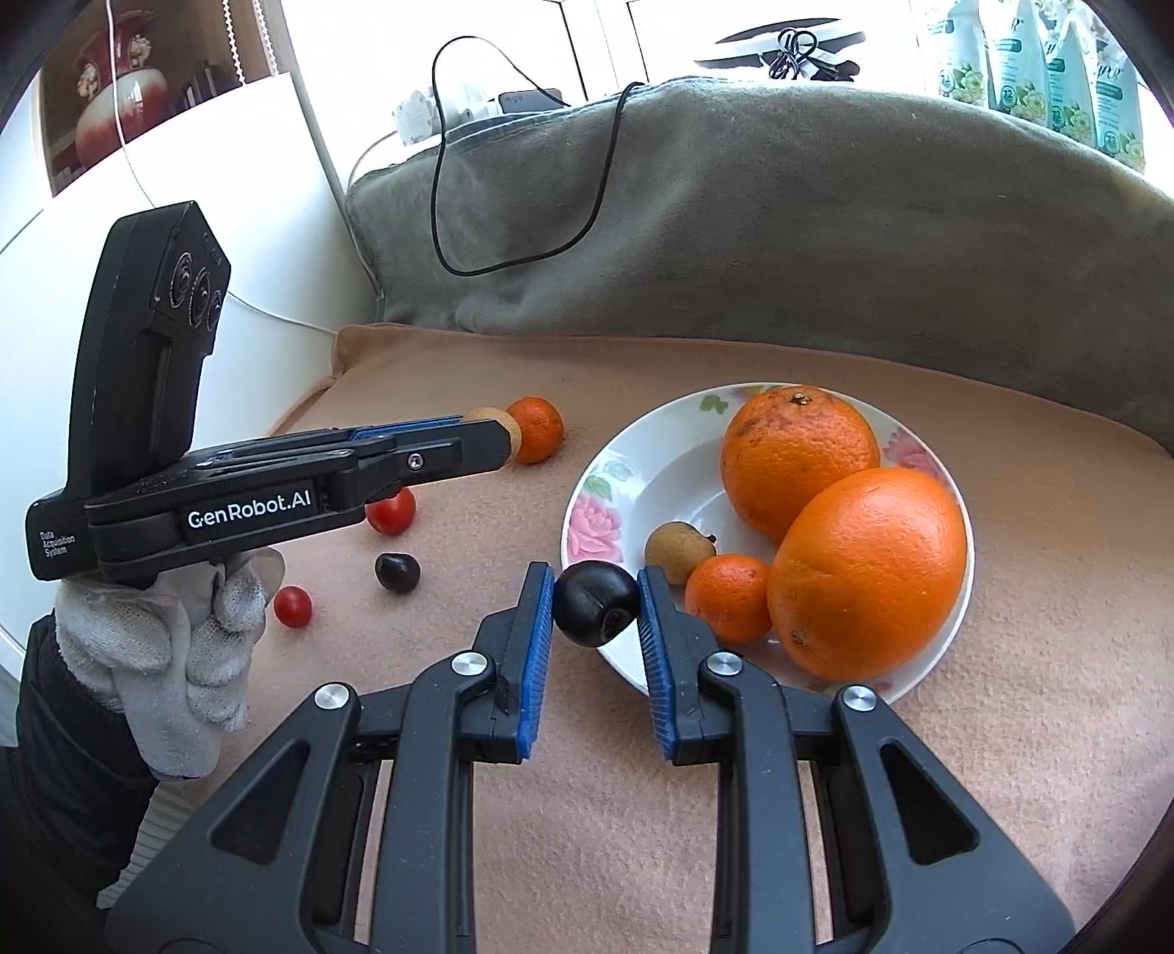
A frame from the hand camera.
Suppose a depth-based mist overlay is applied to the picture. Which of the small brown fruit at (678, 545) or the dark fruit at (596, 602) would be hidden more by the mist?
The small brown fruit
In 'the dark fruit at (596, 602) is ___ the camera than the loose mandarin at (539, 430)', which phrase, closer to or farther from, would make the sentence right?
Closer to
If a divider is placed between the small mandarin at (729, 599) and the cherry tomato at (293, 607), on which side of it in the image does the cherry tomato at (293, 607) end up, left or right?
Left
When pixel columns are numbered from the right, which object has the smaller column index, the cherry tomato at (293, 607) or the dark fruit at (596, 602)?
The dark fruit
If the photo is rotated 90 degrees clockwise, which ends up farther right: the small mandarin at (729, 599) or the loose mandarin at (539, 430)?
The loose mandarin
